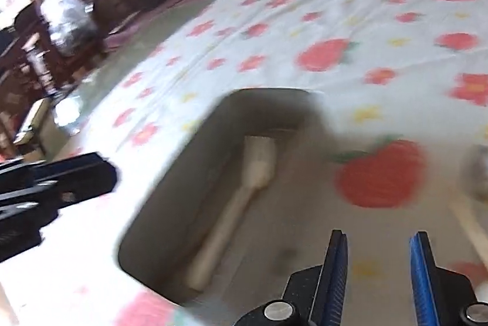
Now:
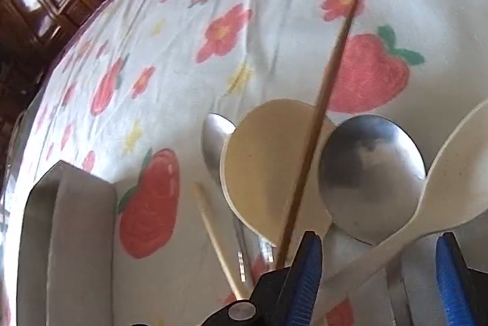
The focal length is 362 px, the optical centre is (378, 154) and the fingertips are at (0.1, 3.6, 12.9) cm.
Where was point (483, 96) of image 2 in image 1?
out of view
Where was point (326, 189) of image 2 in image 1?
out of view
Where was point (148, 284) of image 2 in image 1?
[364, 229]
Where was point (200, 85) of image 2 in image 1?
[452, 115]
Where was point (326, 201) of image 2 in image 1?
out of view
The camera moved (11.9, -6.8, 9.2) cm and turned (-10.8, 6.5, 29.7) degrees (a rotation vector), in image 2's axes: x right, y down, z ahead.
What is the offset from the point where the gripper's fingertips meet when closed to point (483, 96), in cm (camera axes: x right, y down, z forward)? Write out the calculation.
Same point in image 1: out of view, so can't triangulate
Estimated depth: about 14.7 cm
Right of the camera: about 4.4 cm
Down from the camera: about -2.5 cm
Offset = (right, down, depth) - fingertips = (4.4, -2.5, 14.7) - (0.1, 3.6, 12.9) = (4.3, -6.1, 1.8) cm
Between the fingers? no
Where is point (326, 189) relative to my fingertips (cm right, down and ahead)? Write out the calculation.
Same point in image 1: out of view, so can't triangulate
Estimated depth: about 14.2 cm
Right of the camera = (x - centre x) * depth / focal length = (326 - 378) * 14.2 / 362 = -2.0 cm
Down from the camera = (y - centre y) * depth / focal length = (189 - 154) * 14.2 / 362 = 1.4 cm
Offset = (right, down, depth) - fingertips = (-2.0, 1.4, 14.2) - (0.1, 3.6, 12.9) = (-2.1, -2.2, 1.3) cm
Between the fingers? no
